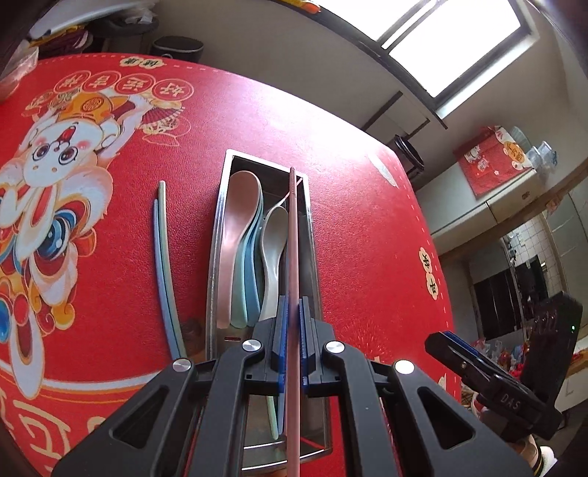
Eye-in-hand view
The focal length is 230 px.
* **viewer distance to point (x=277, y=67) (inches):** 35.7
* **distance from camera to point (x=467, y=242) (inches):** 64.0
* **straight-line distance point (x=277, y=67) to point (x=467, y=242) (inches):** 79.9
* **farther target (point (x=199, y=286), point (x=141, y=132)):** point (x=141, y=132)
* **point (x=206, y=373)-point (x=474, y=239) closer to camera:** point (x=206, y=373)
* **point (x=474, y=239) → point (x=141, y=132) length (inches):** 89.8
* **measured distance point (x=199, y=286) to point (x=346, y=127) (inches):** 19.6
